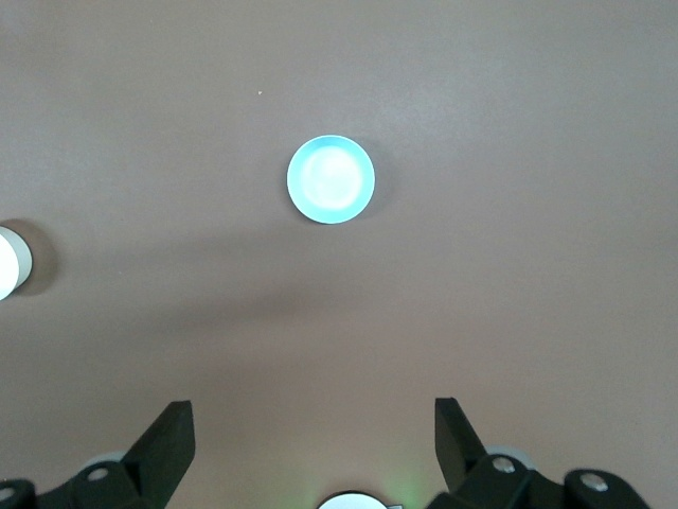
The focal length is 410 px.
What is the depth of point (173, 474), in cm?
13.1
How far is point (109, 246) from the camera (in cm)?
62.1
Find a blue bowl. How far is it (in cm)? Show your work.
Location: (331, 178)
Edges: (286, 179), (375, 179)
Apparent size = 375 - 286 = 89 px
Physical size ≈ 12.6 cm
Distance from the camera = focal length · physical size / apparent size = 410 · 12.6 / 89 = 58.0 cm
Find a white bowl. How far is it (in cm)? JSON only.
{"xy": [9, 264], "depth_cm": 56.6}
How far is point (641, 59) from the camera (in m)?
0.57
